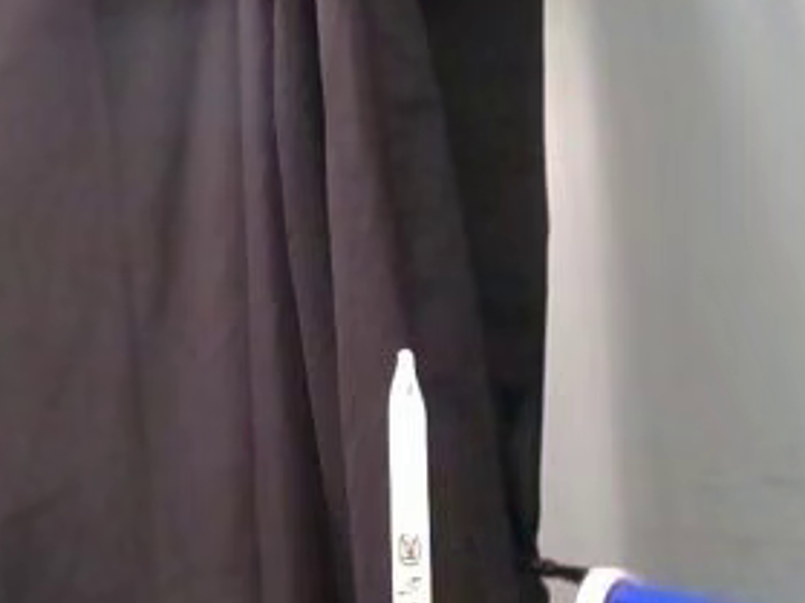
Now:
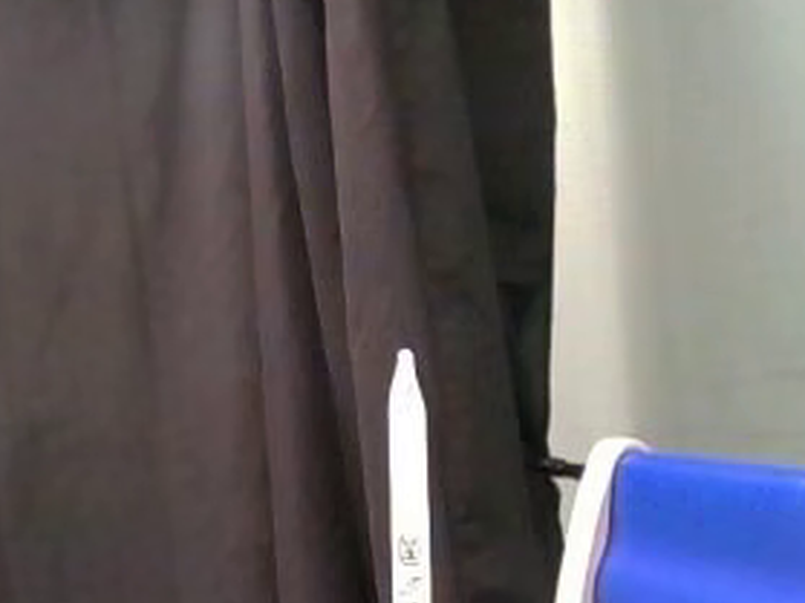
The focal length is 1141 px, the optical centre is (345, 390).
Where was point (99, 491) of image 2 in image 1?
[89, 584]
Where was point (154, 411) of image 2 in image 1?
[147, 504]
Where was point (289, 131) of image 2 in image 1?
[289, 235]
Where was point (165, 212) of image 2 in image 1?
[164, 307]
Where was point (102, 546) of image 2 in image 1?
out of view
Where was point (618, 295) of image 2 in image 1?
[609, 397]
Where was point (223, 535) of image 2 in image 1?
out of view
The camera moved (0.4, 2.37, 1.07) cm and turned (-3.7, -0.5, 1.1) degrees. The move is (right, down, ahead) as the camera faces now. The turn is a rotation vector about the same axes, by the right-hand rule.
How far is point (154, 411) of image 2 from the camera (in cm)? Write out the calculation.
Same point in image 1: (147, 504)
Lens distortion: small
With the camera's turn undone = (147, 504) rotated by (3.7, 0.5, -1.1) degrees = (160, 434)
Parallax in y = 434 - 411 = 23 px
Pixels from centre = 434 - 390 = 44 px
Depth = (focal length * move down - pixels from centre * move ahead) / parallax = (1141 * 2.37 - 44 * 1.07) / 23 = (2704.17 - 47.08) / 23 = 2657.09 / 23 = 115.5 cm
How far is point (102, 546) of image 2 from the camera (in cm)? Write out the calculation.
Same point in image 1: out of view, so can't triangulate
Depth by eye: about 114.2 cm
